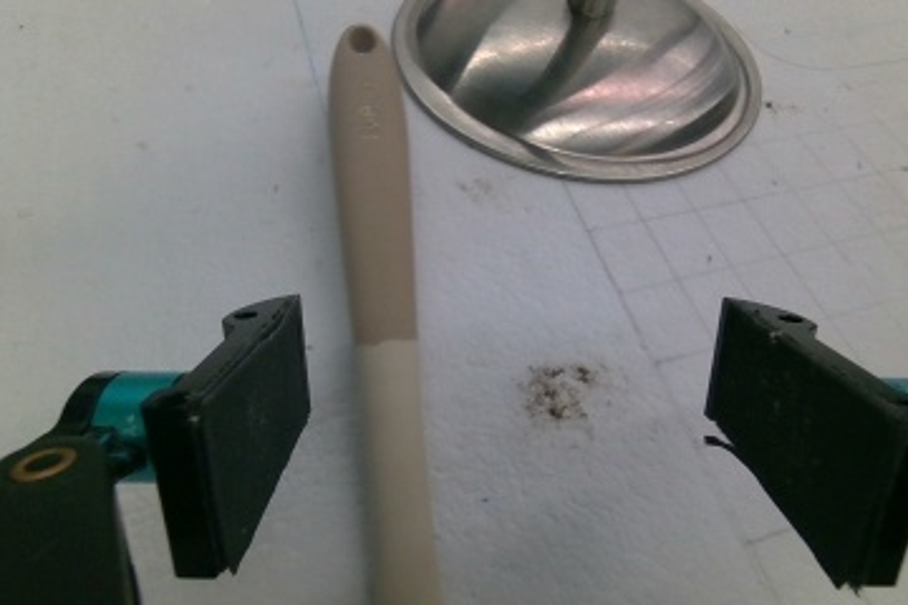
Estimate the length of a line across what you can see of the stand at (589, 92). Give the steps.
Physical span ≈ 13.8 cm
Edges: (412, 92), (760, 92)
Span in pixels = 760 − 412 = 348 px
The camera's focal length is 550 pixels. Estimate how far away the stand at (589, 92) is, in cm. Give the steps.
Depth = focal length × physical span / span in pixels = 550 × 13.8 / 348 = 21.8 cm
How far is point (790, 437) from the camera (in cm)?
7.8
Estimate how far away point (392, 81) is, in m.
0.191
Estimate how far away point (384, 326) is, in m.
0.148
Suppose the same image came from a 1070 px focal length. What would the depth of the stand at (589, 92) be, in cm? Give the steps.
Depth = focal length × physical span / span in pixels = 1070 × 13.8 / 348 = 42.4 cm
